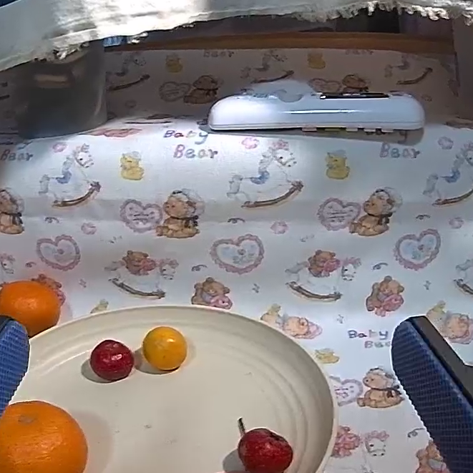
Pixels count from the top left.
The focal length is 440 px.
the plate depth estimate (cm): 20.8
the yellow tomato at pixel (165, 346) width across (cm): 2.8
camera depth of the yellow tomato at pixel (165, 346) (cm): 25.8
